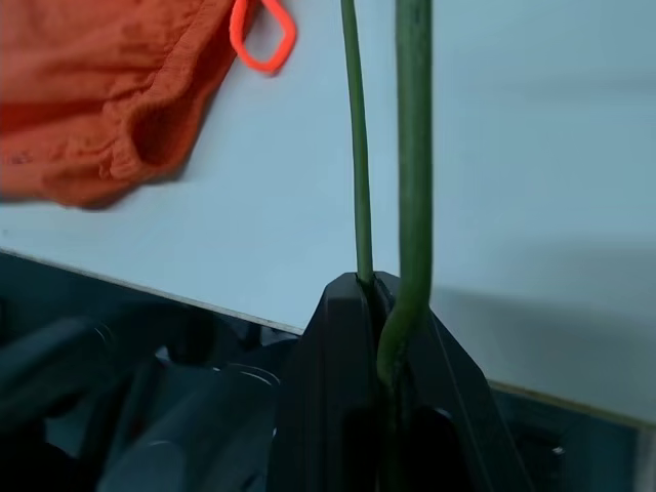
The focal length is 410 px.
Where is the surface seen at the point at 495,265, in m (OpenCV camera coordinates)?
(0.060, 0.007, 0.139)

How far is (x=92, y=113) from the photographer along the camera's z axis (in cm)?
21.3

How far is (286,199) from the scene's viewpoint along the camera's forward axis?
178mm

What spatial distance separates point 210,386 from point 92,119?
0.744 feet

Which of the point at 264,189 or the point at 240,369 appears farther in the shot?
the point at 240,369

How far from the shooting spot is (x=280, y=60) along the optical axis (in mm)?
192

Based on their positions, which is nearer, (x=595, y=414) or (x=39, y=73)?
(x=595, y=414)

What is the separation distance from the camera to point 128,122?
19.7 centimetres

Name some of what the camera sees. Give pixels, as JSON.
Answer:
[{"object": "wire", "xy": [359, 153]}]

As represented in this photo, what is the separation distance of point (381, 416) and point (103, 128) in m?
0.208

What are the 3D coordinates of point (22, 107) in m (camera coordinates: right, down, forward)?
(-0.163, -0.076, 0.216)

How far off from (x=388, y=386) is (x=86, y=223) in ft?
0.718

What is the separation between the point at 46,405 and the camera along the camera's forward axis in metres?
0.412

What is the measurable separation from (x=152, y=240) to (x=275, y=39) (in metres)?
0.118

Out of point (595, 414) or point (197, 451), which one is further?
point (197, 451)

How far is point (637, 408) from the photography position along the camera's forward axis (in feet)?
0.389

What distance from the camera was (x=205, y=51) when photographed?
0.201 metres

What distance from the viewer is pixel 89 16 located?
0.219 meters
